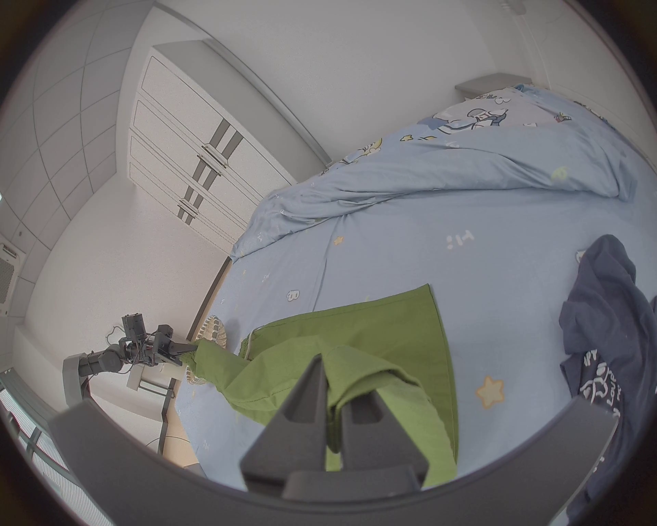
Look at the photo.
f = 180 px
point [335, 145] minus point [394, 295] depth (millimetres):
1004
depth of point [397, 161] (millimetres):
388
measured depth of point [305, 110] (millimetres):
1094
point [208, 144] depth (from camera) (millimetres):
925
